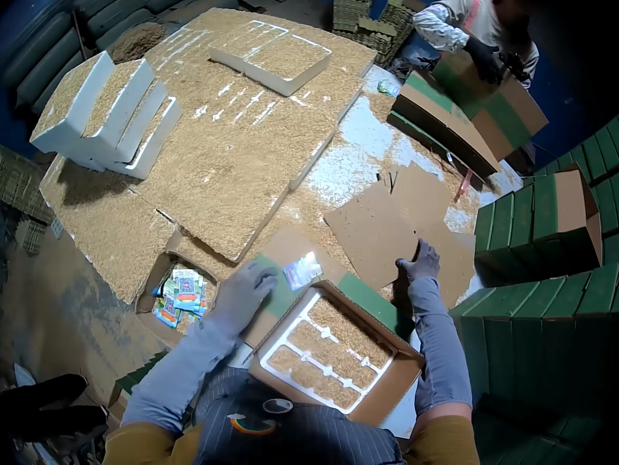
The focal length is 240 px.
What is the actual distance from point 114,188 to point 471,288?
1.140 m

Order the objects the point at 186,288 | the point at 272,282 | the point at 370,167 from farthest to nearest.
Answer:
the point at 370,167
the point at 186,288
the point at 272,282

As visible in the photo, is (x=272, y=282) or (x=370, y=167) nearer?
(x=272, y=282)

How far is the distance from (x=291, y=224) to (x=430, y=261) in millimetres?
358

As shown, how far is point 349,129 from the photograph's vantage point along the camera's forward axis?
711 mm

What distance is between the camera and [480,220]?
2.167ft

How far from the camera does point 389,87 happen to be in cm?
76.7

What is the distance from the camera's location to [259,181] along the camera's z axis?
554 millimetres

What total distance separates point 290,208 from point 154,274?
37.6 centimetres

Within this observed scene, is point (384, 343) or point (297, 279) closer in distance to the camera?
point (384, 343)

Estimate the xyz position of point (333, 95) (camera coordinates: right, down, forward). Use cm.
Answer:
(8.0, -42.6, 65.4)

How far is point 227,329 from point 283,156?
0.426 meters

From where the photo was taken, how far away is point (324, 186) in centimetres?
65.3

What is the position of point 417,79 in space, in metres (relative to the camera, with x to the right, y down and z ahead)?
(0.393, -0.537, 0.654)

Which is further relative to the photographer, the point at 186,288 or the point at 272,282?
the point at 186,288

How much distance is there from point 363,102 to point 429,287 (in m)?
0.649

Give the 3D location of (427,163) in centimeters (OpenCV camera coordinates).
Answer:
(40.5, -23.3, 71.9)

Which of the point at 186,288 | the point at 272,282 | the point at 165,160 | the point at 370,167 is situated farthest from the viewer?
the point at 370,167

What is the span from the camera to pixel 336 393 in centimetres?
39.7

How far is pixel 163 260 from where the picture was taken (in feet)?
1.452

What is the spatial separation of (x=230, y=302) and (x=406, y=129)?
76.3 centimetres

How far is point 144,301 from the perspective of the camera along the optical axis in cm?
42.5

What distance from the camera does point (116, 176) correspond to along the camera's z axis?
506 mm
